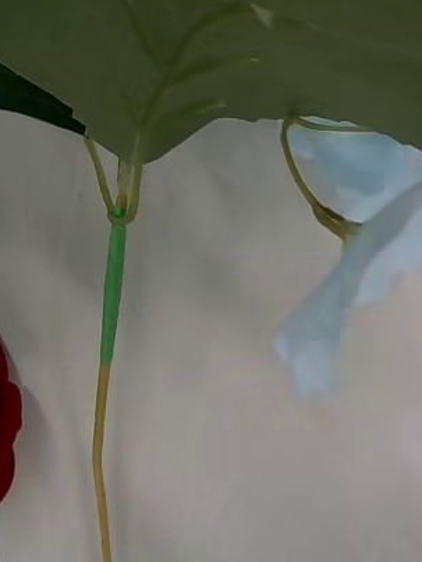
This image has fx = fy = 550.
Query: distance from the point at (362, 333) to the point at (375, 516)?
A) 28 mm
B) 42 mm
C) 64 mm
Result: C
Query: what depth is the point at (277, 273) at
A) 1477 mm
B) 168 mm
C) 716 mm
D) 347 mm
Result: B
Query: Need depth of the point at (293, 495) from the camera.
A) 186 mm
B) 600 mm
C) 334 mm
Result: A
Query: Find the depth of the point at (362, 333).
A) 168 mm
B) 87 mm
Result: A
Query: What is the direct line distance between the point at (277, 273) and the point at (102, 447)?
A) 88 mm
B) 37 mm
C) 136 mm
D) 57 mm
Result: A
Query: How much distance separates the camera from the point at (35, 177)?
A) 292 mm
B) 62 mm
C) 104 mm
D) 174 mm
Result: D
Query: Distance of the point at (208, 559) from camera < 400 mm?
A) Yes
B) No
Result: A
